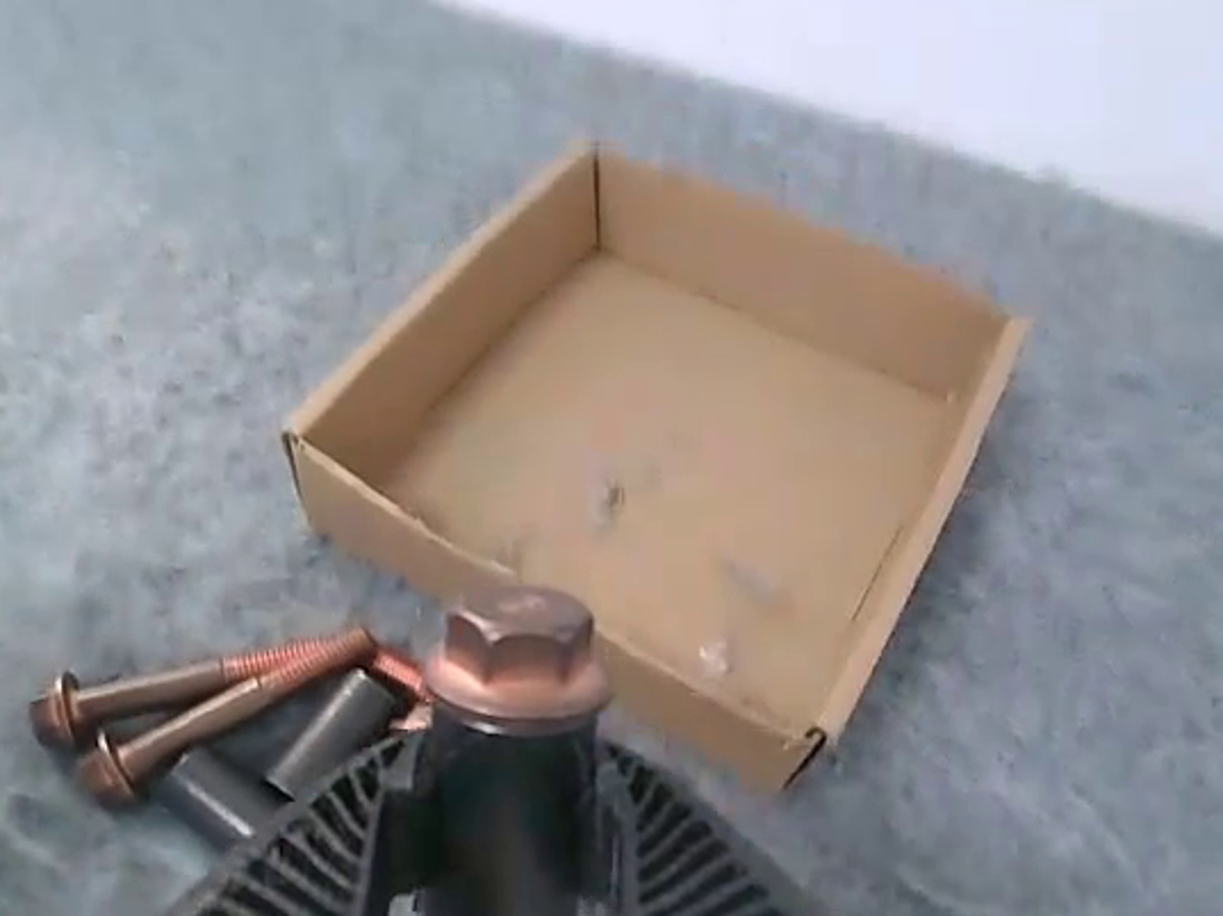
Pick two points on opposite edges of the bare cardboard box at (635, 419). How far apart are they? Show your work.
Physical size: about 15.7 cm
Endpoints: (409, 301), (918, 567)
Size in pixels = sqrt((918 - 409)^2 + (567 - 301)^2) = 574 px
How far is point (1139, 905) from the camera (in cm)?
24.1
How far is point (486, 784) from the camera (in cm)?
10.7
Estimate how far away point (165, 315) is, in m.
0.35
